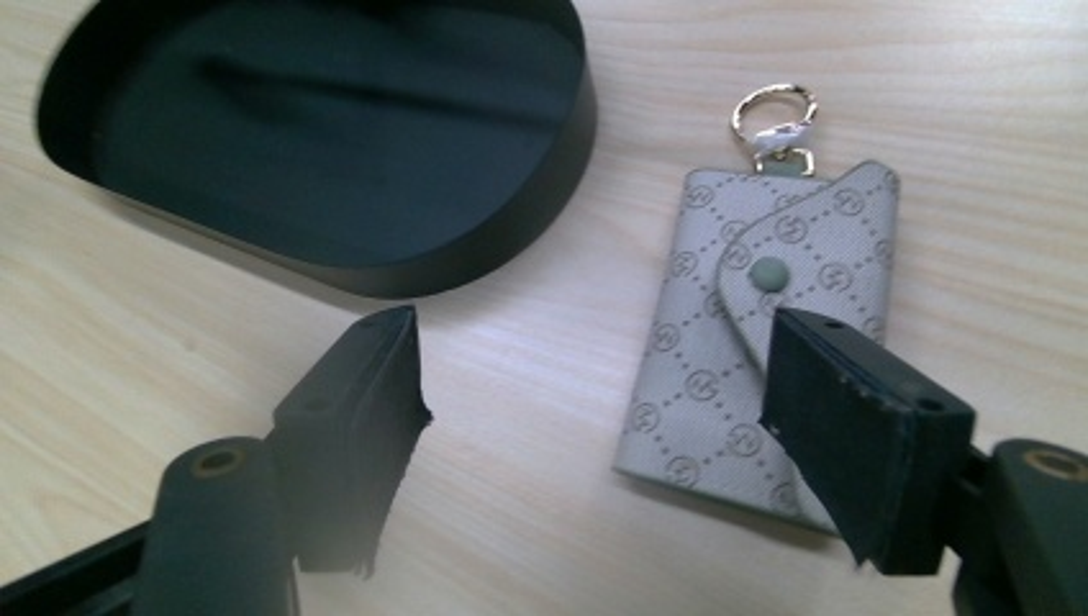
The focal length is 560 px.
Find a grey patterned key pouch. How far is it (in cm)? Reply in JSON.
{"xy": [783, 237], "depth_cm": 15.9}
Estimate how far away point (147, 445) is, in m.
0.220
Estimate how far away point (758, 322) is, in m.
0.151
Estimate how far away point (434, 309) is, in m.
0.211
